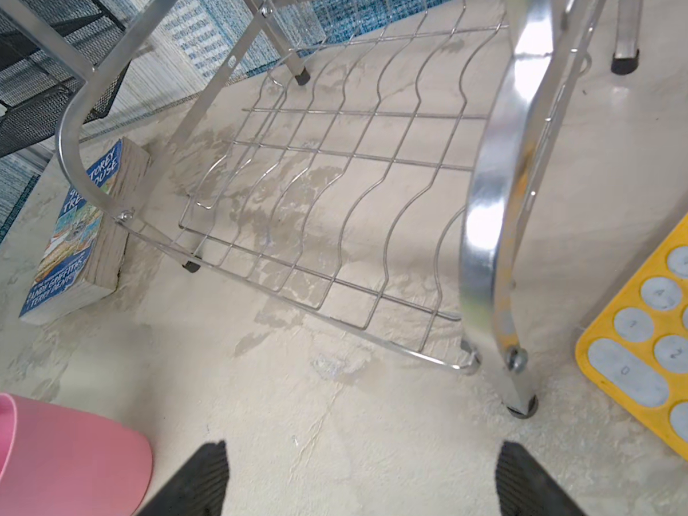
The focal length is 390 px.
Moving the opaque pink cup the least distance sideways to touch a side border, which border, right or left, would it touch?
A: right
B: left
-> B: left
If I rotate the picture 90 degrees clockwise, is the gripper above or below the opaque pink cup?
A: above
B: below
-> B: below
